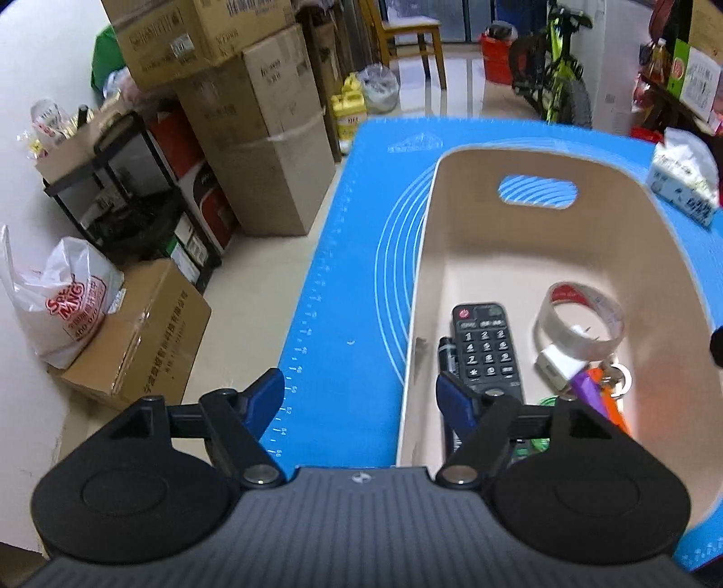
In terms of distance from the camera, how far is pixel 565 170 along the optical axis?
0.256 meters

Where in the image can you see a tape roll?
(581, 323)

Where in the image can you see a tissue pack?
(685, 181)

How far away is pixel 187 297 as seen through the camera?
0.839m

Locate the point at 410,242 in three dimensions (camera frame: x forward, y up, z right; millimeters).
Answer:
(364, 58, 50)

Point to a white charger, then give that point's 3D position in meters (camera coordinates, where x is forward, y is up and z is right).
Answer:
[553, 366], at (0.234, -0.055, 0.150)

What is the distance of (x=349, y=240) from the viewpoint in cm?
38.0

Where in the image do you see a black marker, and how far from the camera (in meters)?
[447,350], 0.262 meters

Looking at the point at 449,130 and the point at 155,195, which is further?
the point at 155,195

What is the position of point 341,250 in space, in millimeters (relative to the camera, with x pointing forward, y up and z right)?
(372, 50, -25)

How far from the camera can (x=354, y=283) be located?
341 millimetres

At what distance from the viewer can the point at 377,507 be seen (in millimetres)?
50

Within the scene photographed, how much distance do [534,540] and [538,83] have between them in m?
1.180

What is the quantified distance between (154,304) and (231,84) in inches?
22.68

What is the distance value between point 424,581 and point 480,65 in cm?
287.1

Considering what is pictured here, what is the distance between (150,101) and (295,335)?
0.856 metres

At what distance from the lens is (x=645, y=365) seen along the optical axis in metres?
0.203

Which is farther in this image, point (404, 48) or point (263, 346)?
point (404, 48)

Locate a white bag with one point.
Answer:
(58, 298)

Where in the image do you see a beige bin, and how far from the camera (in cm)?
[456,158], 26.9 cm

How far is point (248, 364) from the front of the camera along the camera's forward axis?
2.710ft

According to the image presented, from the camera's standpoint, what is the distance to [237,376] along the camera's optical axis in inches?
31.93
